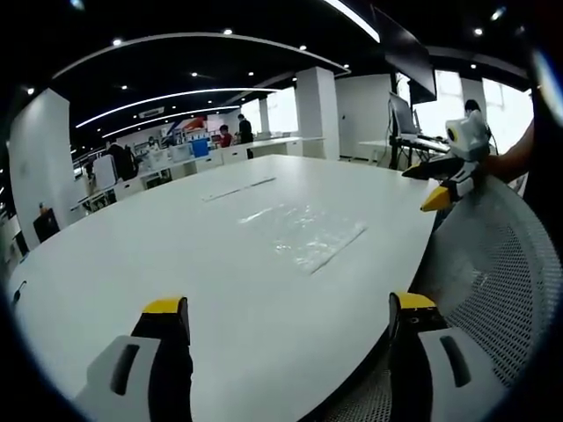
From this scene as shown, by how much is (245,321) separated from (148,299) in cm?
17.0

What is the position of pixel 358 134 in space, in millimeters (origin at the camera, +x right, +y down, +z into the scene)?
(1925, -2064, 4419)

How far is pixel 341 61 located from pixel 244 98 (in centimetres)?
374.0

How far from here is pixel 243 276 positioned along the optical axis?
0.863 ft

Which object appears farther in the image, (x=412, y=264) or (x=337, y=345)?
(x=412, y=264)

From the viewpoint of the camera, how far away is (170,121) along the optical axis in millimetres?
4873

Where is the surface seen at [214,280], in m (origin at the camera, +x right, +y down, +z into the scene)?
(-0.110, 0.106, 0.255)

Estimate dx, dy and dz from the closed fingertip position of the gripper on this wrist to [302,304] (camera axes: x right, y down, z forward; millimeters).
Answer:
(22, 64, 85)

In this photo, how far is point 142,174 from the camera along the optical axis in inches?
68.49

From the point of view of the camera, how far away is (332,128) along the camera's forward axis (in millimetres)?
4209

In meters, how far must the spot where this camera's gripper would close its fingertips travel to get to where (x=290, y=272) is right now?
0.146

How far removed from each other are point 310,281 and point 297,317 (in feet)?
0.203

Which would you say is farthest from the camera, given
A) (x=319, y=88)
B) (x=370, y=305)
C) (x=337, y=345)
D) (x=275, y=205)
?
(x=319, y=88)

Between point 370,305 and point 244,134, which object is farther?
point 244,134

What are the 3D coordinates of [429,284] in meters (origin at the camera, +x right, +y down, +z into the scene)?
(0.210, 0.107, 0.197)

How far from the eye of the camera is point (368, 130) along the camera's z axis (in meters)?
4.168

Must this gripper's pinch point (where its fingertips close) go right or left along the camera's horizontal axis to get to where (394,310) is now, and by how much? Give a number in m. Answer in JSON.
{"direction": "right", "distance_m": 0.063}

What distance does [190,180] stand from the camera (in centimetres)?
93.3

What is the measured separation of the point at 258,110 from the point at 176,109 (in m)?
2.919

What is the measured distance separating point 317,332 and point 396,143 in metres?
1.024

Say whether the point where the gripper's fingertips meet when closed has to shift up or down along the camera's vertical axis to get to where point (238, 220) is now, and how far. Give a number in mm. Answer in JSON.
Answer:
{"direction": "up", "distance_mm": 29}

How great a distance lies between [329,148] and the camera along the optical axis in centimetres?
427.8

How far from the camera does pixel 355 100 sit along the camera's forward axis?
411.7 centimetres

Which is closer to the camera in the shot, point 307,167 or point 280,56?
point 307,167

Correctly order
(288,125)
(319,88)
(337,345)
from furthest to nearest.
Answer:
1. (288,125)
2. (319,88)
3. (337,345)

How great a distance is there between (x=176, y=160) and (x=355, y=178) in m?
2.394

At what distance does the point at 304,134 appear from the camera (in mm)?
4504
